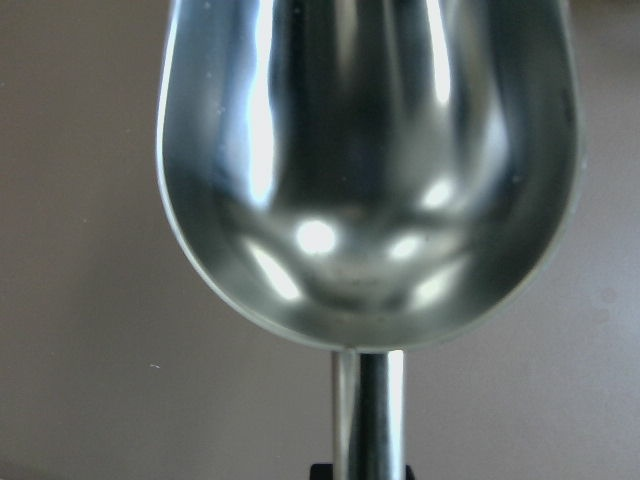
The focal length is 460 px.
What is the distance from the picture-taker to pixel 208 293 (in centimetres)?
28.4

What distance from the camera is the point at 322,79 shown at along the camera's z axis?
4.80 inches

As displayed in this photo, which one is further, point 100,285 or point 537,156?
point 100,285

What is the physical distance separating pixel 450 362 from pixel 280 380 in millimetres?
112

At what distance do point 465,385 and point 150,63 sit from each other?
0.286m

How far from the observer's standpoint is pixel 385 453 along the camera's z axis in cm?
9.5

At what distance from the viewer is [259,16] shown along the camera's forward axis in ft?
0.338

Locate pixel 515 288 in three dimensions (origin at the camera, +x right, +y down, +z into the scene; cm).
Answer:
(4.6, 1.2, 11.0)

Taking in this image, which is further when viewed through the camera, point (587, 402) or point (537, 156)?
point (587, 402)

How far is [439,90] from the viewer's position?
0.123 m

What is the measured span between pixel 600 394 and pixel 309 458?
0.677 ft

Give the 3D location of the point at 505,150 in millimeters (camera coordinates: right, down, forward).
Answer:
(41, -20, 103)

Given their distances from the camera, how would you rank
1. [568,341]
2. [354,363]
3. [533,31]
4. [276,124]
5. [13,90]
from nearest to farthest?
[354,363]
[276,124]
[533,31]
[13,90]
[568,341]

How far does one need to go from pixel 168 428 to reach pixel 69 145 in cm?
18.0

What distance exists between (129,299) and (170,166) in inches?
7.84

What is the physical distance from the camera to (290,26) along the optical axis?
0.385 feet

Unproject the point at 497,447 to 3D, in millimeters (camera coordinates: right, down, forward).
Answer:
(119, 141, 312)

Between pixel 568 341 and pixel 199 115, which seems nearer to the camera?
pixel 199 115

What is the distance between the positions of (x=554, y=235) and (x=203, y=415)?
0.237 meters

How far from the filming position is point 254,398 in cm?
28.9

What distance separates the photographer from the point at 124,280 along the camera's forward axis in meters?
0.278

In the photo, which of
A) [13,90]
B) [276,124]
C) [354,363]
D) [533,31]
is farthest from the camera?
[13,90]

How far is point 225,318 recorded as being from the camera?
28.6cm
